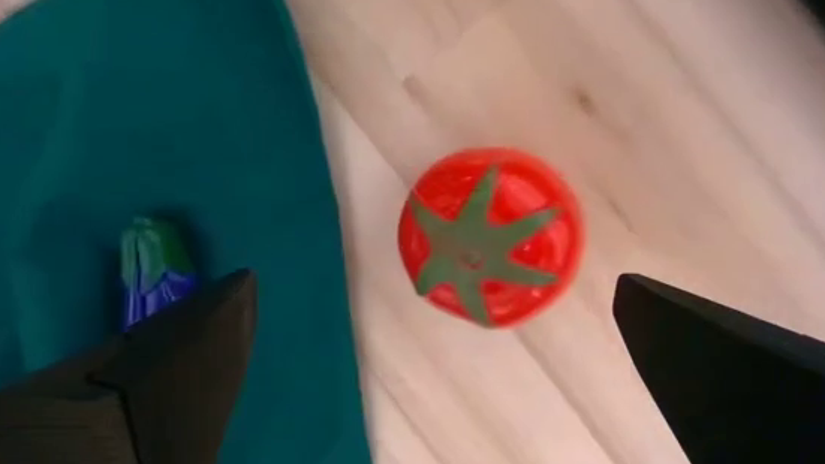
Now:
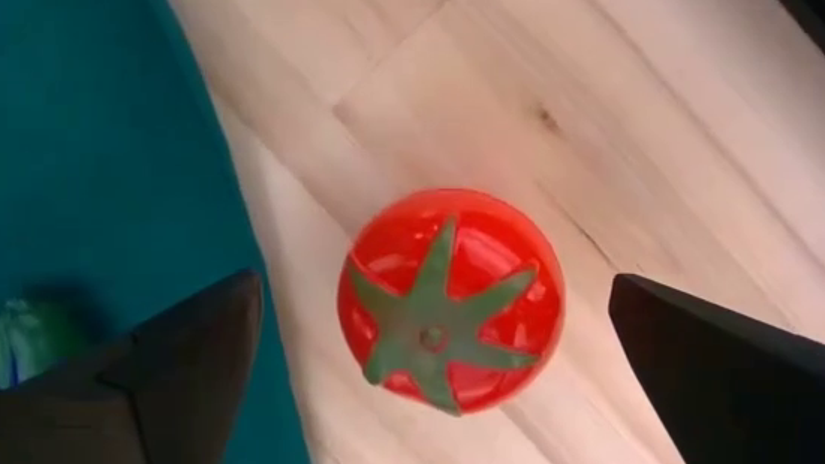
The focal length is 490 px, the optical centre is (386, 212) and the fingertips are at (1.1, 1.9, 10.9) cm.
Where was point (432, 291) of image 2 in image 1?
[475, 220]
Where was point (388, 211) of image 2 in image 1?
[444, 161]
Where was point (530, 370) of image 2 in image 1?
[549, 292]
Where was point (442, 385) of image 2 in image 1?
[478, 298]
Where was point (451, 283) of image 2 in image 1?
[490, 214]
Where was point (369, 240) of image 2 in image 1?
[427, 181]
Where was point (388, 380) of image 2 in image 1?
[434, 293]
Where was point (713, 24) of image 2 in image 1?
[736, 25]
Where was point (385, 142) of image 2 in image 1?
[445, 113]
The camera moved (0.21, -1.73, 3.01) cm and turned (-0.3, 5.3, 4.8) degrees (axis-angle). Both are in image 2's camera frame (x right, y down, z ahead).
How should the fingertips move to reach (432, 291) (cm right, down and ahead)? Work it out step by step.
Match in image 1: (475, 220)
Lens distortion: small
With the camera's turn undone = (475, 220) rotated by (0.3, -5.3, -4.8) degrees = (429, 212)
Disparity in y = 212 - 291 = -79 px
Pixels from centre = 212 - 212 = 0 px
Depth = (focal length · move down - pixels from centre · move ahead) / disparity = (490 · (-1.73) - 0 · 3.01) / (-79) = (-847.7 - 0) / (-79) = -847.7 / (-79) = 10.7 cm
Right of the camera = (x - centre x) · depth / focal length = (432 - 386) · 10.7 / 490 = 1.0 cm
Down from the camera = (y - centre y) · depth / focal length = (291 - 212) · 10.7 / 490 = 1.7 cm
From the fingertips = (right, down, depth) - fingertips = (1.0, 1.7, 10.7) - (1.1, 1.9, 10.9) = (-0.1, -0.2, -0.2) cm
Is that point where the fingertips would close? yes
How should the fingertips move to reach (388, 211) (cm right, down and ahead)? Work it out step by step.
Match in image 1: (444, 161)
Lens distortion: small
With the camera's turn undone = (444, 161) rotated by (0.3, -5.3, -4.8) degrees = (394, 156)
Disparity in y = 156 - 211 = -55 px
Pixels from centre = 156 - 212 = -56 px
Depth = (focal length · move down - pixels from centre · move ahead) / disparity = (490 · (-1.73) - (-56) · 3.01) / (-55) = (-847.7 - (-168.56)) / (-55) = -679.14 / (-55) = 12.3 cm
Right of the camera = (x - centre x) · depth / focal length = (388 - 386) · 12.3 / 490 = 0.1 cm
Down from the camera = (y - centre y) · depth / focal length = (211 - 212) · 12.3 / 490 = 0.0 cm
From the fingertips = (right, down, depth) - fingertips = (0.1, 0.0, 12.3) - (1.1, 1.9, 10.9) = (-1.0, -1.9, 1.4) cm
Is that point where the fingertips would close? no
